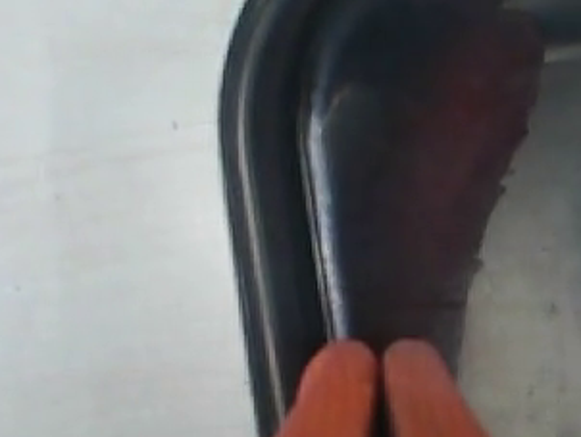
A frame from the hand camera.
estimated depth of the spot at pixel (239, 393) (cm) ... 17.8
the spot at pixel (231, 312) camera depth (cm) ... 17.8
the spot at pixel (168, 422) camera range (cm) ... 17.6
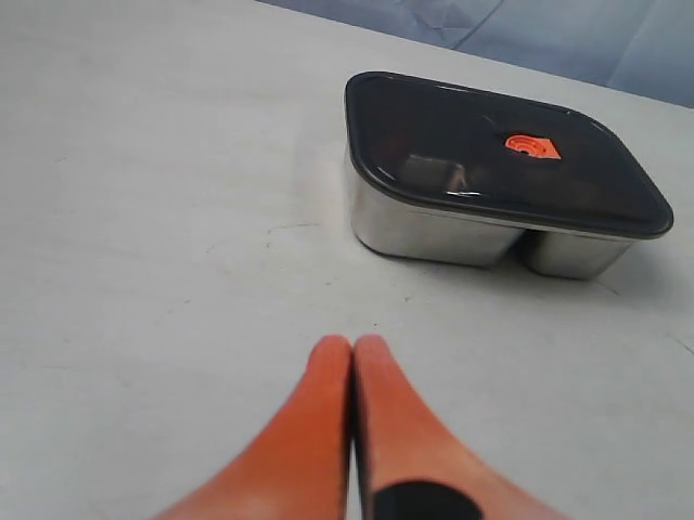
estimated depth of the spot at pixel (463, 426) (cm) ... 28.5
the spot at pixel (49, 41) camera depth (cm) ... 45.3
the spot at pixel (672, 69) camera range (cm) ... 74.4
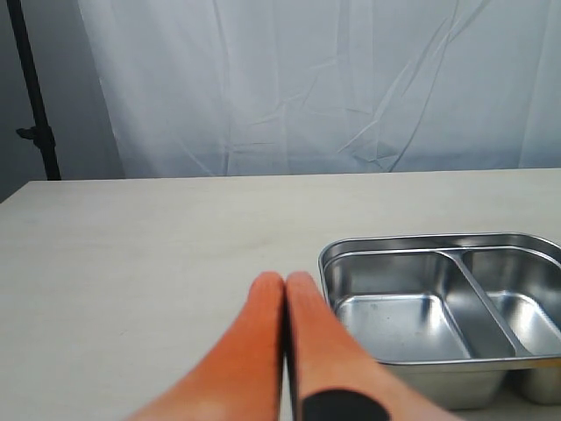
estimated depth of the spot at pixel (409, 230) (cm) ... 54.1
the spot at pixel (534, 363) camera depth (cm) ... 27.9
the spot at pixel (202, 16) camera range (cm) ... 66.4
